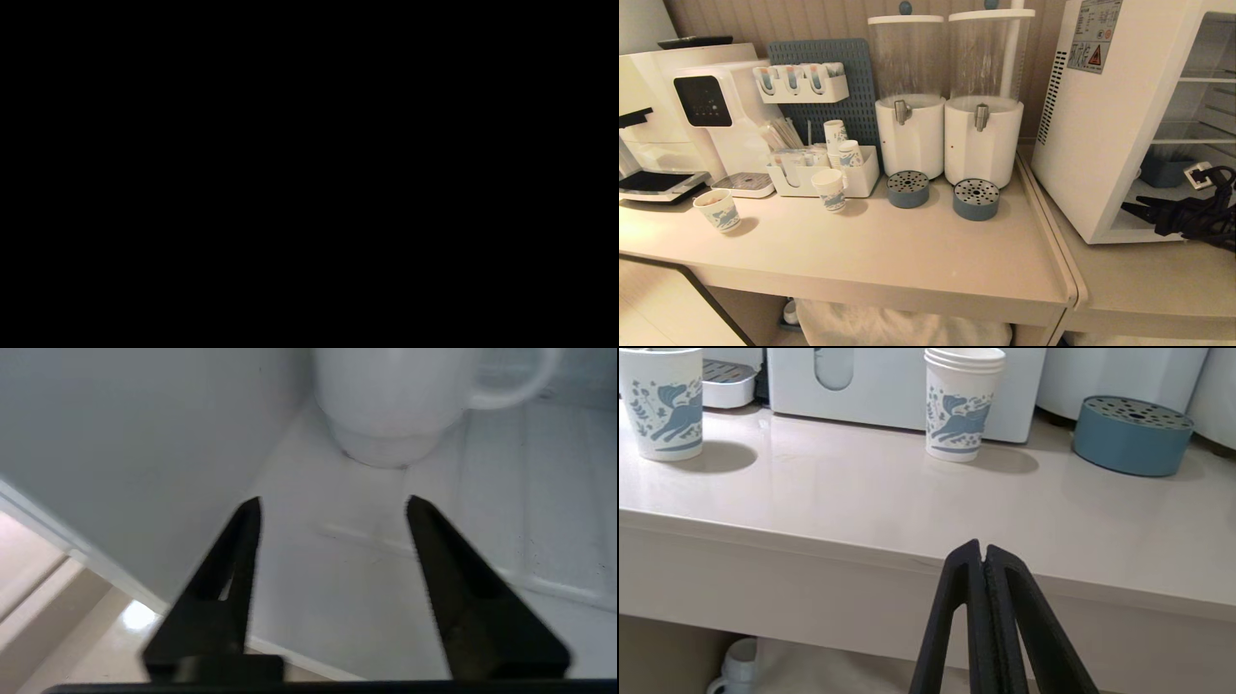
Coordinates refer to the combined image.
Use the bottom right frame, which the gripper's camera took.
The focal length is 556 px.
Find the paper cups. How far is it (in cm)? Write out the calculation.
Position in the image: (964, 403)
Endpoints: (925, 398), (993, 403)
Size in the image = √((993 − 925)² + (403 − 398)²) = 68 px
True size ≈ 6.3 cm
Depth = focal length × true size / size in the image = 556 × 6.3 / 68 = 51.5 cm
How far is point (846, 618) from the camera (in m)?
0.428
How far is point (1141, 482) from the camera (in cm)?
55.7
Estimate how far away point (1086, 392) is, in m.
0.637
